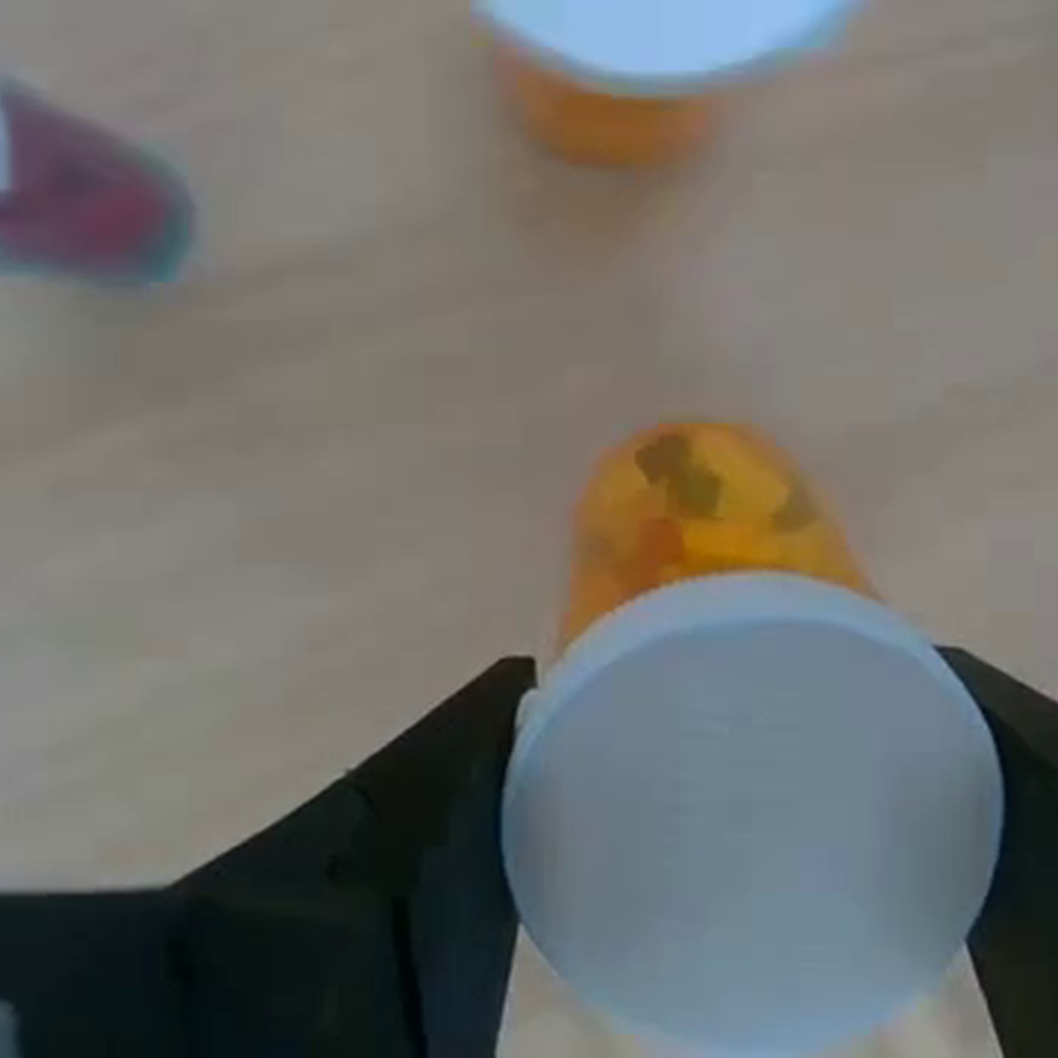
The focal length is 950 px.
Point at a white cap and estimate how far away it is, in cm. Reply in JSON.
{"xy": [750, 812], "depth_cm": 7.7}
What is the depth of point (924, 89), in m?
0.149
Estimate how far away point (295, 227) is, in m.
0.146
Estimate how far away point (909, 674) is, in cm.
7.6
